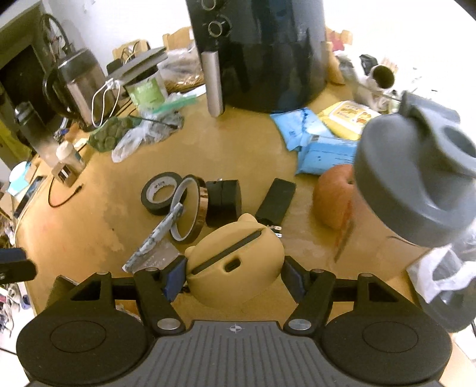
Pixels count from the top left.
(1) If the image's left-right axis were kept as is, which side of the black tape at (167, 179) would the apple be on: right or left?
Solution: right
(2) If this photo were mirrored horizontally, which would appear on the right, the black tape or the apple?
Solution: the black tape
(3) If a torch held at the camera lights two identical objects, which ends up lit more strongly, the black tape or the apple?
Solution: the apple
